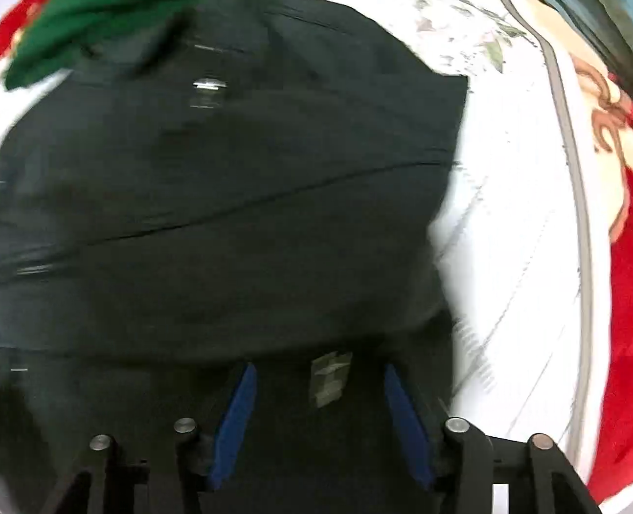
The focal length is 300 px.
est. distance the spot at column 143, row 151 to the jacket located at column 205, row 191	4.5 centimetres
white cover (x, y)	column 518, row 250
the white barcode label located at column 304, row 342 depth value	can't see any white barcode label
